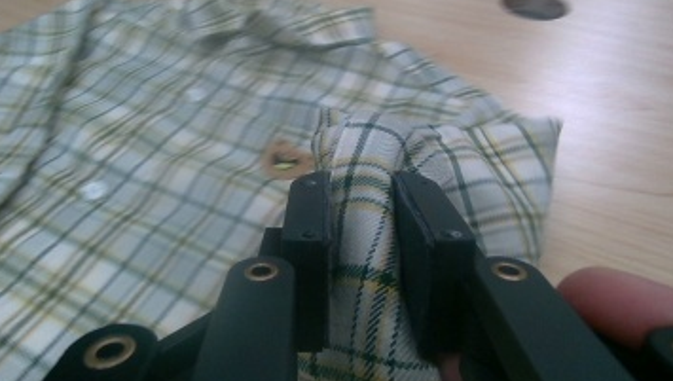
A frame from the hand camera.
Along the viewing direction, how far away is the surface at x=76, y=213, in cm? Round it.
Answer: 19 centimetres.
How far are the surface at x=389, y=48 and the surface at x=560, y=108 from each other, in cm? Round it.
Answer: Around 11 centimetres, point to point.
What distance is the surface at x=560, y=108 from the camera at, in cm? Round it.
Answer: It's about 24 centimetres away.
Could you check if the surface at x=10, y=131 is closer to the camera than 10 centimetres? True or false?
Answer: False
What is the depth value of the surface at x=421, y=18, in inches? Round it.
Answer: The surface at x=421, y=18 sits about 12 inches away.
